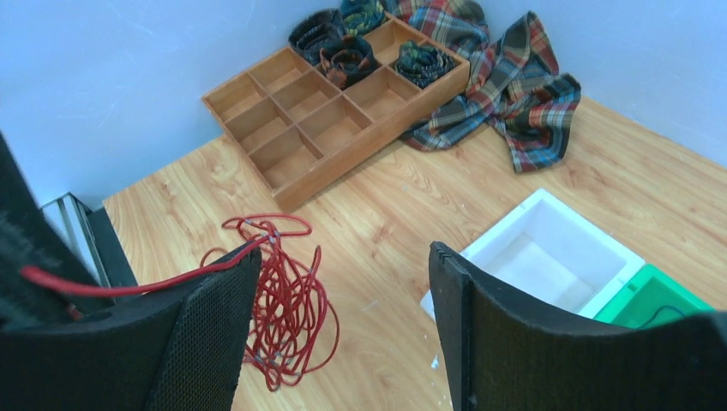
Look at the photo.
sensor-to-wooden compartment tray located at (335, 103) distance:
21.7 in.
estimated 3D distance, the spot at pixel (419, 201) to the plaid cloth located at (507, 95):
9.2 in.
foreground pick, the plaid cloth located at (507, 95) vs the spot at pixel (637, 241):
The spot at pixel (637, 241).
closest to lens, the spot at pixel (499, 206) or the spot at pixel (461, 290):
The spot at pixel (461, 290).
dist the wooden compartment tray located at (335, 103) to the spot at pixel (31, 147):
16.7 in.
